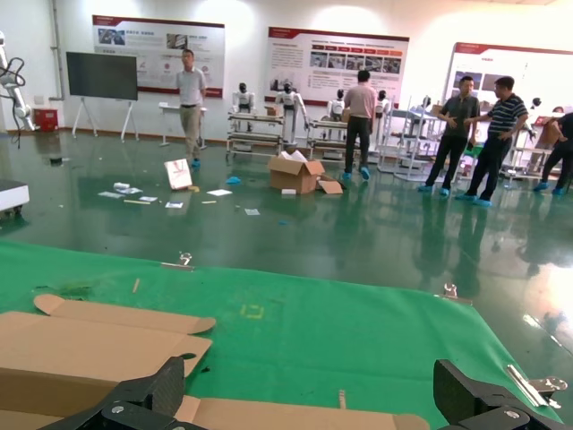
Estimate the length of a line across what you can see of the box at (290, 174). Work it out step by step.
Physical size ≈ 58.4 cm
Endpoints: (270, 172), (316, 177)
Apparent size = √((316 − 270)² + (177 − 172)²) = 46 px
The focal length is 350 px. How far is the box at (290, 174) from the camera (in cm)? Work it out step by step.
Distance from the camera = focal length × physical size ÷ apparent size = 350 × 58.4 ÷ 46 = 444.3 cm
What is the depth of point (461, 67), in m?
5.179
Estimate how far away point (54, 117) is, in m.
6.339
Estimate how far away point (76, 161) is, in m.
4.943
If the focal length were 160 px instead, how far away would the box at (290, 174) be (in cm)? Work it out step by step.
Distance from the camera = focal length × physical size ÷ apparent size = 160 × 58.4 ÷ 46 = 203.1 cm
